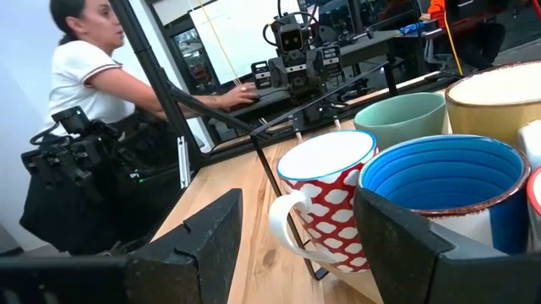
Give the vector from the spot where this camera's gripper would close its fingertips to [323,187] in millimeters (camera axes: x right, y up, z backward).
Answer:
(23, -6, -87)

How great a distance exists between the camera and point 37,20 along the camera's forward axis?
227.3cm

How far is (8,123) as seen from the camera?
8.224ft

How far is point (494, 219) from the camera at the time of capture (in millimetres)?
121

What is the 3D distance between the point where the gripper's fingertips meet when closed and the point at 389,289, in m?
0.043

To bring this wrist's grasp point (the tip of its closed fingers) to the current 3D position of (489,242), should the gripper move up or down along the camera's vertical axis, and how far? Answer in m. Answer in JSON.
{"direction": "down", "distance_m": 0.023}

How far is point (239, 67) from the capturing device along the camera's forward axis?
9.878 ft

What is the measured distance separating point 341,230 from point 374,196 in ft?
0.407

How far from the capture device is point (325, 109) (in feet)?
2.494

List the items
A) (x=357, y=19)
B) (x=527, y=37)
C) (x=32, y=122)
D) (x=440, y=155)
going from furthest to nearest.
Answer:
1. (x=527, y=37)
2. (x=32, y=122)
3. (x=357, y=19)
4. (x=440, y=155)

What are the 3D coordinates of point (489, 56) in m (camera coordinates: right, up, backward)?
(1.844, 0.840, -2.348)

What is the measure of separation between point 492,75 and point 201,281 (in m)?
0.261

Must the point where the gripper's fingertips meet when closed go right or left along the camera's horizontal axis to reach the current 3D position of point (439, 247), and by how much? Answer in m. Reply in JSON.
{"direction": "right", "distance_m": 0.026}

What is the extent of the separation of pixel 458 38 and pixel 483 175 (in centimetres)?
269.5

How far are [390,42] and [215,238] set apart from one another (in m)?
1.046

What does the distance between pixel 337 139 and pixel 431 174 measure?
7.9 centimetres

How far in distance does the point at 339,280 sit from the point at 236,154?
0.549 metres

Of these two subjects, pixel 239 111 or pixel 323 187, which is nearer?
pixel 323 187

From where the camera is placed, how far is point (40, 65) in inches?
93.67

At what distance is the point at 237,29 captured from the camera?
9.358 feet

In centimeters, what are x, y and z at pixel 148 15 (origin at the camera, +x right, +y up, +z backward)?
(-145.9, 157.3, -310.6)

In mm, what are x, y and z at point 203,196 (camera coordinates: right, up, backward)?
(-164, -98, -620)

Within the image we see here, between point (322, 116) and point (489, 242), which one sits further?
point (322, 116)

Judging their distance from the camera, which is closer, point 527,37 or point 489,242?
point 489,242

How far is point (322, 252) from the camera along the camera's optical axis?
0.766 ft

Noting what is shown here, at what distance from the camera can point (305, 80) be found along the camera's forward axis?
0.559 meters

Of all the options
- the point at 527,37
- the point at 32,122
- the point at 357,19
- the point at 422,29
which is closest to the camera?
the point at 357,19
